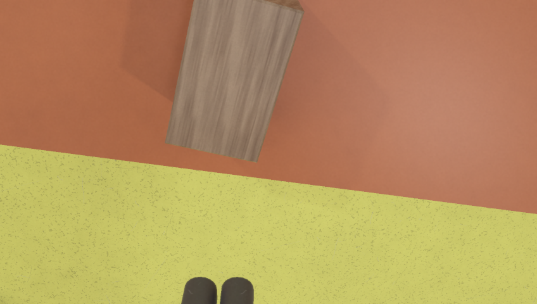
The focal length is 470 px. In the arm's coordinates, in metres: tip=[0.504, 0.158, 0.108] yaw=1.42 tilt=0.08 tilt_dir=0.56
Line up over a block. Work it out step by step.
Block: pixel (232, 75)
Going straight down, the gripper lands at: (227, 82)
Error right in the picture ~ 0.003 m
Error up in the picture ~ 0.005 m
Picture right, in the arm's axes = (cos(yaw), sin(yaw)) = (cos(1.42), sin(1.42)) = (0.150, 0.989)
Picture up, in the arm's axes = (-sin(yaw), cos(yaw)) = (-0.989, 0.150)
Move = error right * picture right + error up * picture up = 0.003 * (0.150, 0.989) + 0.005 * (-0.989, 0.150) = (-0.004, 0.004) m
Goal = tip + move = (0.504, 0.158) + (-0.004, 0.004) = (0.500, 0.162) m
Length of the move = sqrt((-0.004)**2 + 0.004**2) = 0.006 m
Lined up before the move (within 0.02 m)? 0.006 < 0.02, so yes
